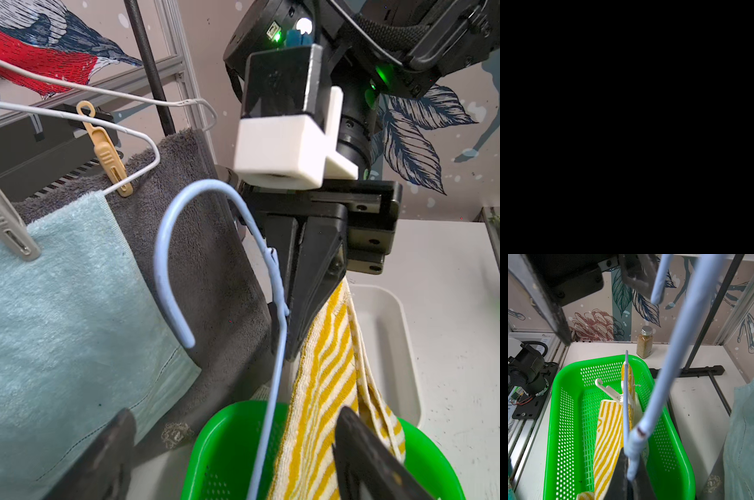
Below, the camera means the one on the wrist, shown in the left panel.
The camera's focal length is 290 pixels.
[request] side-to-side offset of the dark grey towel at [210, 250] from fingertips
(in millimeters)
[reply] 24 mm to the left, more or less.
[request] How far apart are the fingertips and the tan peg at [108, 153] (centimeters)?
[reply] Roughly 21.2 cm.
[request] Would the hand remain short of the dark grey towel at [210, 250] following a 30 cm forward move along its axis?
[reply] No.
